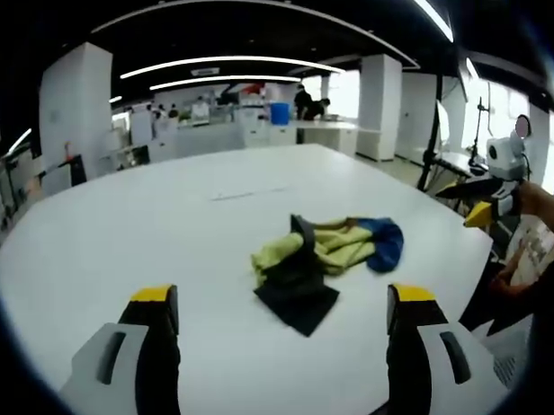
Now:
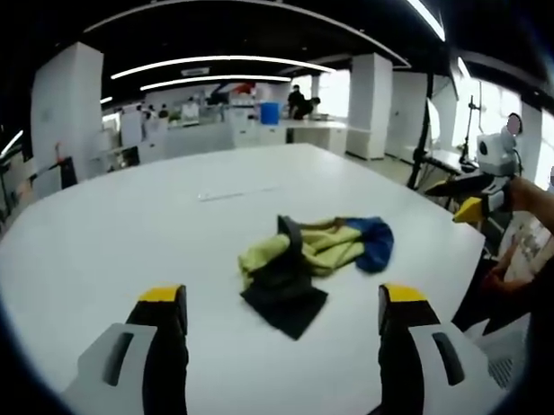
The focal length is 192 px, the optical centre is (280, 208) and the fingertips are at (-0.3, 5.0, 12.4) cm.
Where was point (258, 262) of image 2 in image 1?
[272, 260]
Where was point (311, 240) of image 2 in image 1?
[323, 239]
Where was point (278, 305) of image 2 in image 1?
[291, 303]
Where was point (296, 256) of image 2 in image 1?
[309, 255]
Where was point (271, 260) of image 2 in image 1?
[284, 258]
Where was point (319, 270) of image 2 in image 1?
[331, 269]
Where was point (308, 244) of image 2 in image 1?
[320, 244]
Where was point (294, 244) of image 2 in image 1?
[307, 243]
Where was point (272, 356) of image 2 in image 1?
[283, 353]
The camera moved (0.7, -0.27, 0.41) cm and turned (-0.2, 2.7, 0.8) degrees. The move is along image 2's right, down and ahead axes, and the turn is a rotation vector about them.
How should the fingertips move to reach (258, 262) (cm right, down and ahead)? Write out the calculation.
Same point in image 1: (272, 260)
Lens distortion: small
Corrected for the turn = (272, 260) rotated by (0.2, -2.7, -0.8) degrees = (264, 260)
Shift in x = 264 - 258 = 6 px, too small to triangulate
Estimated depth ~ 28.4 cm
Right of the camera ~ -3.4 cm
Down from the camera ~ 8.4 cm
From the fingertips = (right, down, depth) - fingertips = (-3.4, 8.4, 28.4) - (-0.3, 5.0, 12.4) = (-3.1, 3.4, 16.0) cm
Would closing now pinch that exact spot? no
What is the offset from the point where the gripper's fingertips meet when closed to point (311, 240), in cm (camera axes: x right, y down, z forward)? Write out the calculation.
Same point in image 1: (323, 239)
Lens distortion: small
Corrected for the turn = (323, 239) rotated by (0.2, -2.7, -0.8) degrees = (314, 237)
Shift in x = 314 - 311 = 3 px, too small to triangulate
Estimated depth ~ 33.2 cm
Right of the camera ~ 5.4 cm
Down from the camera ~ 5.7 cm
From the fingertips = (right, down, depth) - fingertips = (5.4, 5.7, 33.2) - (-0.3, 5.0, 12.4) = (5.7, 0.7, 20.8) cm
Would closing now pinch that exact spot? no
